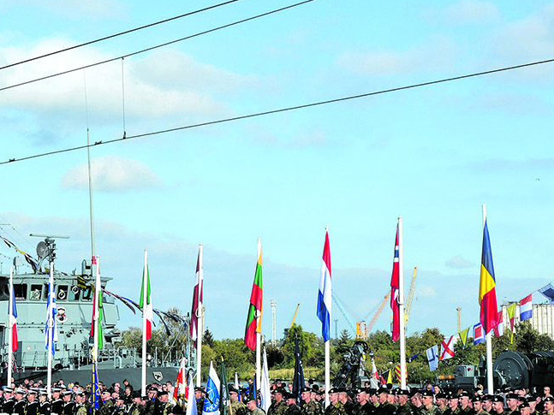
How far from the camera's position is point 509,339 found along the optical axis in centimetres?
6725

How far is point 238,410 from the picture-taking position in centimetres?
2027

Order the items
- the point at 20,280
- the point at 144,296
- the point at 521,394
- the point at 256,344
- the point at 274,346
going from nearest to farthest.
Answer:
the point at 521,394 → the point at 256,344 → the point at 144,296 → the point at 274,346 → the point at 20,280

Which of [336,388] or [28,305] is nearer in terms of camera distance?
[336,388]

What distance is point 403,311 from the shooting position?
20670mm

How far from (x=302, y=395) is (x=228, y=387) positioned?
9.82 ft

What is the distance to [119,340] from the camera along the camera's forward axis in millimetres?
44851

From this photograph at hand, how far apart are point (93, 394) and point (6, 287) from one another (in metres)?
19.5

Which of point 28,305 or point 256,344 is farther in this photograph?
point 28,305

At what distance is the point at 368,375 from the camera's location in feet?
114

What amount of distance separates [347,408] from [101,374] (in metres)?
21.3

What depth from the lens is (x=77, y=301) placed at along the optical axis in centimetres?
4383

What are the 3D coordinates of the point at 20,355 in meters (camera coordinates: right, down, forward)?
(-9.39, 5.44, 41.56)

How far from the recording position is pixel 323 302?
21.0 m

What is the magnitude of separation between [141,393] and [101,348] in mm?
16500

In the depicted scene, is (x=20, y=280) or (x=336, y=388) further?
(x=20, y=280)

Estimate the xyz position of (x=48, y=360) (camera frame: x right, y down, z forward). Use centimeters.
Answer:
(-657, 441, 3262)

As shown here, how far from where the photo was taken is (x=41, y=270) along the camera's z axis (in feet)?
138

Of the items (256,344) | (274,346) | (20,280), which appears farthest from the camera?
(20,280)

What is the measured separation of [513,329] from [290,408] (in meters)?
12.1

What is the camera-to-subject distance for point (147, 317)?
25076 mm

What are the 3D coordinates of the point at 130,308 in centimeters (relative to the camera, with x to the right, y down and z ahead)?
(-518, 357, 4014)

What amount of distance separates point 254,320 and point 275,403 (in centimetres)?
242
